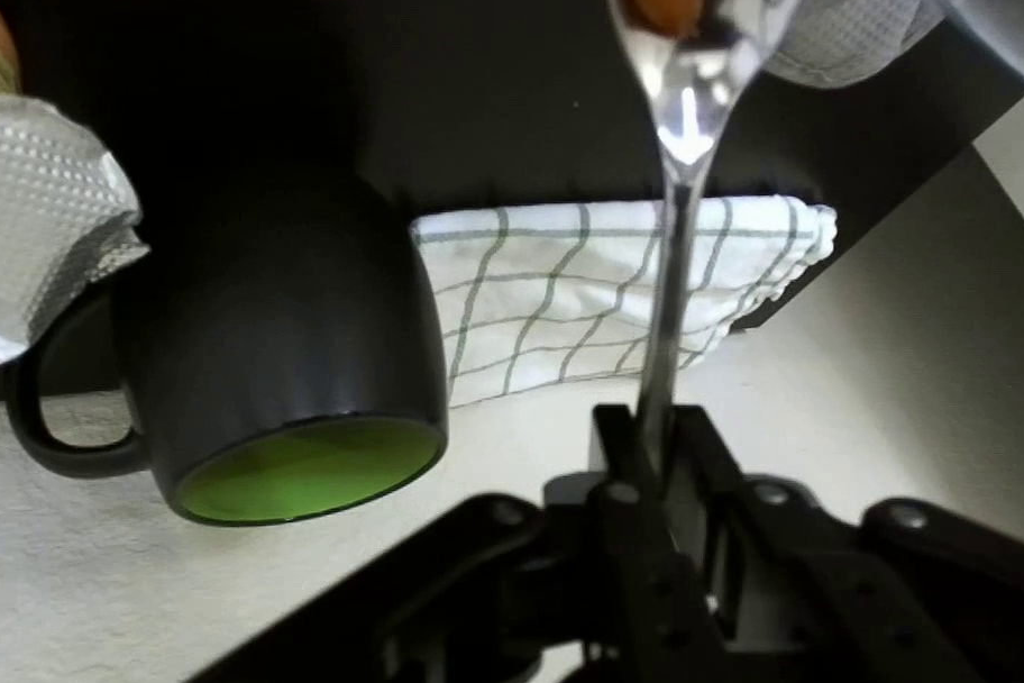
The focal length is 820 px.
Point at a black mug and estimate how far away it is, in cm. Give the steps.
Location: (273, 307)
Opposite edges: (15, 432), (433, 301)
Size in pixels = √((433 − 15)² + (432 − 301)²) = 438 px
Physical size ≈ 13.3 cm
Distance from the camera = focal length × physical size ÷ size in pixels = 820 × 13.3 ÷ 438 = 24.9 cm
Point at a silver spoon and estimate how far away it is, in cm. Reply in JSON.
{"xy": [697, 71], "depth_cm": 13.5}
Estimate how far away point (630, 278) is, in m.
0.392
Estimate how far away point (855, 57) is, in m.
0.308
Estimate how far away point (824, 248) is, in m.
0.421
